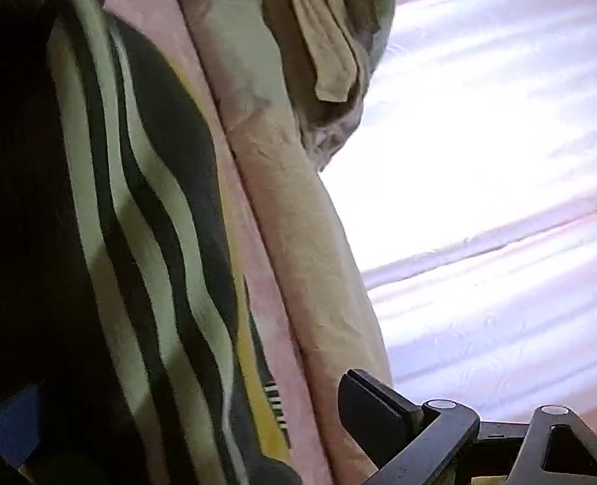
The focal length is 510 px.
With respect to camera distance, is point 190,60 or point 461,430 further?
point 190,60

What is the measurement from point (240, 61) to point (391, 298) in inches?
56.92

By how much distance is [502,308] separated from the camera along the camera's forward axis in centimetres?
198.6

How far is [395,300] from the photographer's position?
2.025 meters

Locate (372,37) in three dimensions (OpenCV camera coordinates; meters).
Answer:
(0.159, -0.394, 0.955)

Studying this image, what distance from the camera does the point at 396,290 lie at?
6.638ft

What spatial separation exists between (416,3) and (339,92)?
1.406 metres

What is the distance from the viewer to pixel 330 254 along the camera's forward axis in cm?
68.5

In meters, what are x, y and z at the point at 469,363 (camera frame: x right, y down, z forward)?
(0.710, 0.474, 2.001)

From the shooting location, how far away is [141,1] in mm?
511

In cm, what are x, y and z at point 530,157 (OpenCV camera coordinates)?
(96.7, -33.7, 196.2)

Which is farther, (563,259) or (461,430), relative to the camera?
(563,259)

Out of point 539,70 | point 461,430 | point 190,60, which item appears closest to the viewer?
point 461,430

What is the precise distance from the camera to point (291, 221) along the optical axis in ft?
2.203

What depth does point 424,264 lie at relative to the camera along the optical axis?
78.89 inches

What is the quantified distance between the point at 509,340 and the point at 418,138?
2.896 feet

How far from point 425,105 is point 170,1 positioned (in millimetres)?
1487

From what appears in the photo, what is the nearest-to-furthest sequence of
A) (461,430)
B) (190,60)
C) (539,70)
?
(461,430) → (190,60) → (539,70)

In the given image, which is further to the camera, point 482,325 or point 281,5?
point 482,325

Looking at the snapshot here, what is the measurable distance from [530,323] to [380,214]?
0.779 m

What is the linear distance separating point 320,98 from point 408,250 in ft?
3.958

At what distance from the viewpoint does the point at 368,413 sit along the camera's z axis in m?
0.119

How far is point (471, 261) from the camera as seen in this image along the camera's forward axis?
199.5cm
